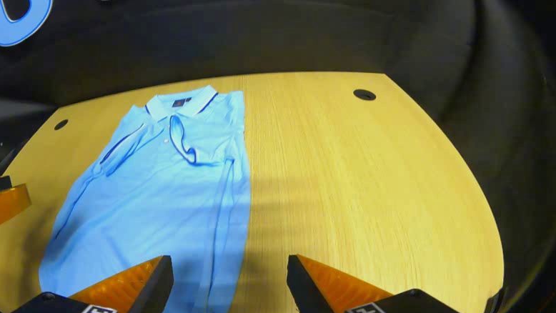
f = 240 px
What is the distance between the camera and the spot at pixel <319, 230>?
approx. 26.5 centimetres

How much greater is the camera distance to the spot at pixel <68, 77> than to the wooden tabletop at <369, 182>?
approx. 10.4 centimetres

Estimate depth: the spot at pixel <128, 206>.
approx. 27.0 centimetres

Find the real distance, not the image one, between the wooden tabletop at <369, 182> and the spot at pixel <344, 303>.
approx. 26.1 centimetres

